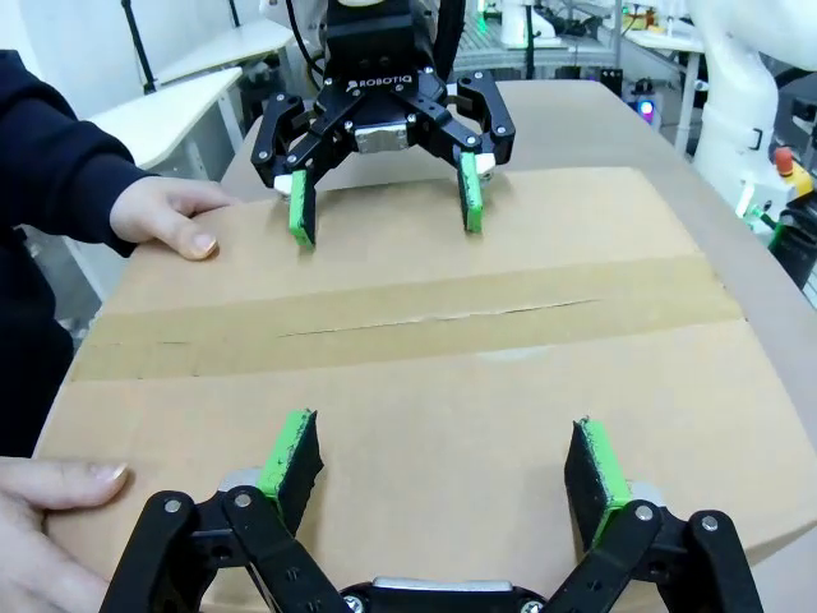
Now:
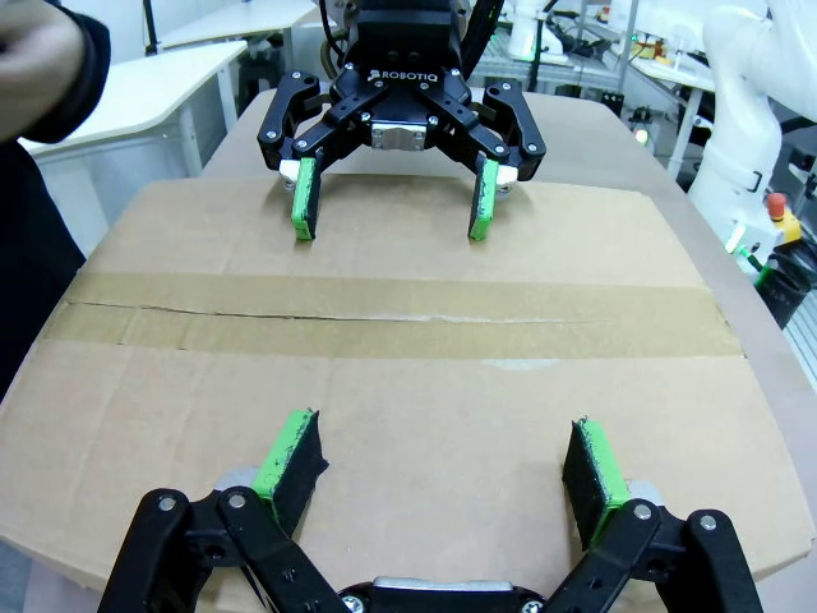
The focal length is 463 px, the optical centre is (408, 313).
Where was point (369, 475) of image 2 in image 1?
[372, 475]
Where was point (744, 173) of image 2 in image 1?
[745, 131]
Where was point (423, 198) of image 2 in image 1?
[413, 202]
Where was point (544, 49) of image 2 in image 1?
[536, 34]
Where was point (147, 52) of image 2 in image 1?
[145, 91]
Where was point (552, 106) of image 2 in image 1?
[544, 90]
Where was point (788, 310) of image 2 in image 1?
[806, 266]
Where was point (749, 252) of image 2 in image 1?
[762, 211]
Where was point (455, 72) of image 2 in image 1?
[428, 70]
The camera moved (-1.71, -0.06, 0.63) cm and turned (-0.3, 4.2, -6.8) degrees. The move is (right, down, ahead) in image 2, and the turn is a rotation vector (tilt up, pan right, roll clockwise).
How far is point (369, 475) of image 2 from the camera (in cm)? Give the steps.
Match in image 1: (372, 475)
Lens distortion: small
Corrected for the turn = (372, 475) rotated by (0.3, -4.2, 6.8) degrees = (319, 466)
Parallax in x = 319 - 369 = -50 px
Pixels from centre = 319 - 408 = -89 px
Depth = (focal length * move right - pixels from centre * move ahead) / parallax = (463 * (-1.71) - (-89) * 0.63) / (-50) = (-791.73 - (-56.07)) / (-50) = -735.66 / (-50) = 14.7 cm
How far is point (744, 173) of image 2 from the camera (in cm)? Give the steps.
Match in image 1: (745, 131)
Lens distortion: too large to triangulate
Estimated depth ~ 49.7 cm
